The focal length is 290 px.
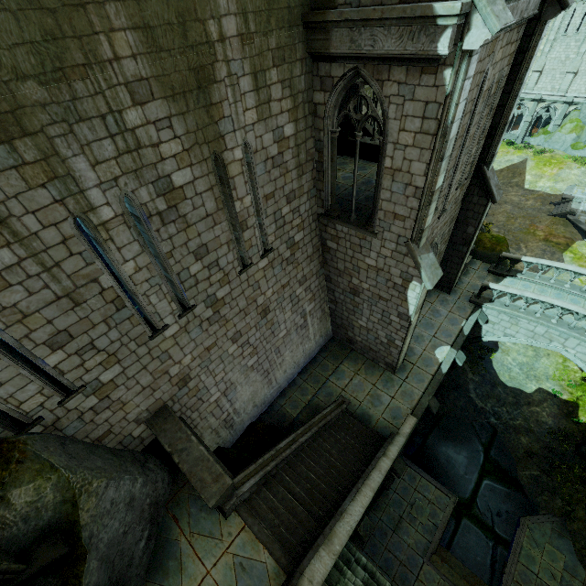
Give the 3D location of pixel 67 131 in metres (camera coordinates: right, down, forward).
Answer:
(-3.67, -2.63, 4.76)

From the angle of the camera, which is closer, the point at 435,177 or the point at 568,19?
the point at 435,177

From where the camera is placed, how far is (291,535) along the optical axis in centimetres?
757

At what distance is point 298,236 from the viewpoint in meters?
10.9

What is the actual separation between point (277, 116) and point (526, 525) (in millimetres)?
21327

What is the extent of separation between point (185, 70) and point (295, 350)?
10.7 meters

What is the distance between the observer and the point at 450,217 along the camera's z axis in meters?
13.4

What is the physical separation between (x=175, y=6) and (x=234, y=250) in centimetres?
522

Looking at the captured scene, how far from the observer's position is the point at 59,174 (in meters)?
4.92

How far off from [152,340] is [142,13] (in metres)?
6.73

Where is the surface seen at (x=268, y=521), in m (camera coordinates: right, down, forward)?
(-0.63, 5.96, 7.64)

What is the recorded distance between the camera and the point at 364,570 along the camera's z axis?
24.5 feet

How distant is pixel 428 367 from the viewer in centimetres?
1419

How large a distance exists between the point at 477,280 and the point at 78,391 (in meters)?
19.9

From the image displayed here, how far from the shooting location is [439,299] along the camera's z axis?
17.1 m

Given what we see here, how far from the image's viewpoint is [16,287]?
16.9 ft

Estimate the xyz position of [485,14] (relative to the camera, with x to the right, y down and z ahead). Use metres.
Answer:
(3.48, -5.03, 5.29)

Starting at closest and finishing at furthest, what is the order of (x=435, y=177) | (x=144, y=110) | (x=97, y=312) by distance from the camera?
(x=144, y=110) < (x=97, y=312) < (x=435, y=177)

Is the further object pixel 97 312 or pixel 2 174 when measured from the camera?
pixel 97 312

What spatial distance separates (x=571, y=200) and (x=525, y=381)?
78.6ft

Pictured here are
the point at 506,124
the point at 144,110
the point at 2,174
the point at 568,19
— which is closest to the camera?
the point at 2,174

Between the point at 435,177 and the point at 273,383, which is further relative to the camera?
the point at 273,383

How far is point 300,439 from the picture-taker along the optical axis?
34.0 feet
